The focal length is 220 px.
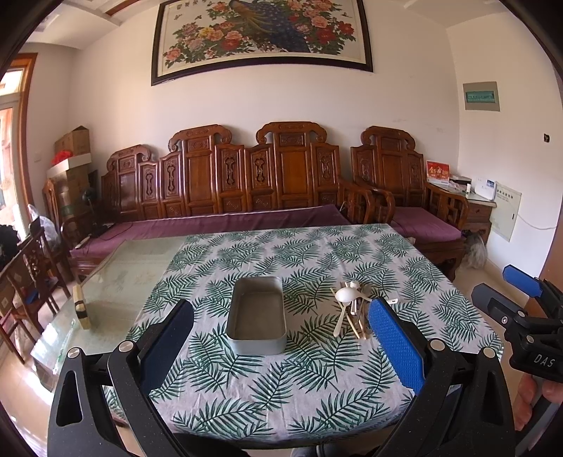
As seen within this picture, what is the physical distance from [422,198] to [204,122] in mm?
1886

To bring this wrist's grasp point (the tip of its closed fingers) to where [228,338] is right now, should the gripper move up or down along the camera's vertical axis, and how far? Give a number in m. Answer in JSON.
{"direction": "down", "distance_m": 0.155}

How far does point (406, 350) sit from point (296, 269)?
2.004ft

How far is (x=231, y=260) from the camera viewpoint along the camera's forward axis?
74.3 cm

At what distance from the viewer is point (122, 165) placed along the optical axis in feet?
4.711

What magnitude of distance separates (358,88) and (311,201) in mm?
1026

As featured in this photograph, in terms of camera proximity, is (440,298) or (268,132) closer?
(440,298)

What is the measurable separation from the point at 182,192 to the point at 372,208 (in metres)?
1.339

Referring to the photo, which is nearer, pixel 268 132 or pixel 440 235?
pixel 440 235

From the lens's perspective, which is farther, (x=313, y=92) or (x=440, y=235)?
(x=313, y=92)

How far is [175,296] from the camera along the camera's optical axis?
0.563 meters

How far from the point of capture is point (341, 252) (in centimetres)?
76.5

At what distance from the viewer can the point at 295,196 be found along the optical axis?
1.561 m

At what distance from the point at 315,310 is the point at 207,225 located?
3.374 ft

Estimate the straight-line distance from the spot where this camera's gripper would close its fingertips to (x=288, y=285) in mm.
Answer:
488

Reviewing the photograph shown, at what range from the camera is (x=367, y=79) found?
129.0cm

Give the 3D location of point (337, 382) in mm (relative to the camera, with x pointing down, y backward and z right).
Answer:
(268, -330, 105)

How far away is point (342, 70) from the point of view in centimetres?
126.7

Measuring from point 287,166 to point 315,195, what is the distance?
29.5 cm

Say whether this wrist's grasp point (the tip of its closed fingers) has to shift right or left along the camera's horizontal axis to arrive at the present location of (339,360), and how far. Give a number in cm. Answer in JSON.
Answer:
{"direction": "right", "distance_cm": 11.7}

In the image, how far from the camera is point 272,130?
143.3 cm

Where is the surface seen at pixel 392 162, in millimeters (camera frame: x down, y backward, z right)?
(-619, -1510, 904)

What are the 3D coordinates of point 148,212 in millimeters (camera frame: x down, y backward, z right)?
(-219, -1540, -1098)

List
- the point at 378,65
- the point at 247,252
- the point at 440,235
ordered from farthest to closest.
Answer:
the point at 378,65, the point at 440,235, the point at 247,252

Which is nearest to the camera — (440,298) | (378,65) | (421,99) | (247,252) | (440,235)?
(440,298)

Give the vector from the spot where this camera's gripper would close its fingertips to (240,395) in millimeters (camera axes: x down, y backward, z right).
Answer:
(248, -182, -73)

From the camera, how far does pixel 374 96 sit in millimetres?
1354
